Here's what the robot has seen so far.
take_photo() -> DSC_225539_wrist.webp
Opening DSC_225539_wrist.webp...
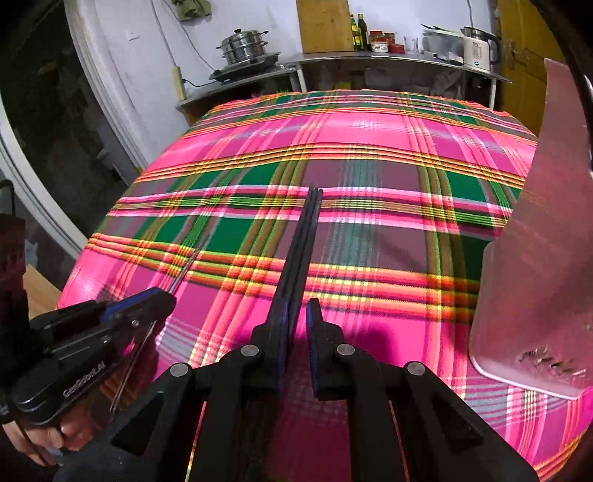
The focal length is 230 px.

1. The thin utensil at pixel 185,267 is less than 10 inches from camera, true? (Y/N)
Y
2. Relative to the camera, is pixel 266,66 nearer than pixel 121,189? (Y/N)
Y
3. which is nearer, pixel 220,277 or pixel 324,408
pixel 324,408
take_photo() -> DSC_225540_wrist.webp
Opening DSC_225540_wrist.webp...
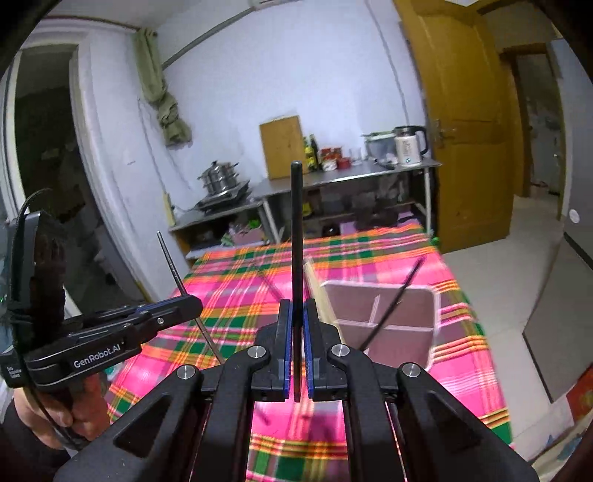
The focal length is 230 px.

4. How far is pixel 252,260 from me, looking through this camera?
about 27.1 inches
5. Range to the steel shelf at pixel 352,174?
about 48.6 inches
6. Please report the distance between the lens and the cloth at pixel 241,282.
about 23.6 inches
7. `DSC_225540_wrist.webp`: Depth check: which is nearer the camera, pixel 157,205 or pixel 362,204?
pixel 157,205
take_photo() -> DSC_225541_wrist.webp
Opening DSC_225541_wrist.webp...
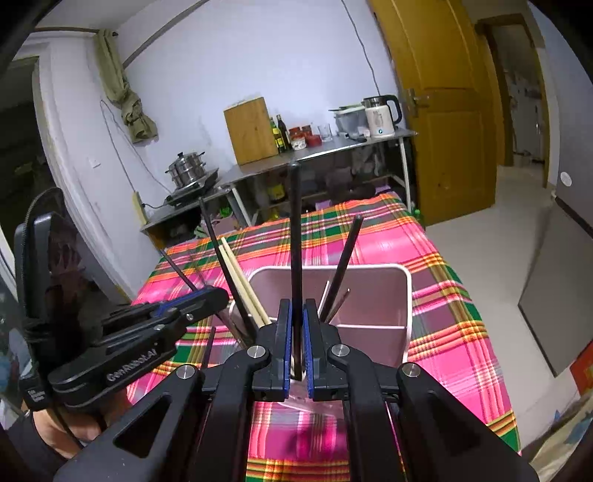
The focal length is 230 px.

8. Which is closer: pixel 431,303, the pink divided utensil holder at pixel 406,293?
the pink divided utensil holder at pixel 406,293
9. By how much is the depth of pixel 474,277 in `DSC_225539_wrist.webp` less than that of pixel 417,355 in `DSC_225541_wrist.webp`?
4.2 inches
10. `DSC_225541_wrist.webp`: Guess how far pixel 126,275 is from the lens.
about 46.3 inches
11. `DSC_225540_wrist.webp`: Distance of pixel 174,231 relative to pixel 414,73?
about 84.2 inches
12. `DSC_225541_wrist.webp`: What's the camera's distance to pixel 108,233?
about 41.0 inches
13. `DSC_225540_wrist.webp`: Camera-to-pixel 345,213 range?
about 62.6 inches
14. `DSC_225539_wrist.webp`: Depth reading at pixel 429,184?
about 6.6 inches
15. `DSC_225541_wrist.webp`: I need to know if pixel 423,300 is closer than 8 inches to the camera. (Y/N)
N
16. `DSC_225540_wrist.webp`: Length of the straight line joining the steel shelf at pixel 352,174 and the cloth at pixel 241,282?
about 37.2 inches
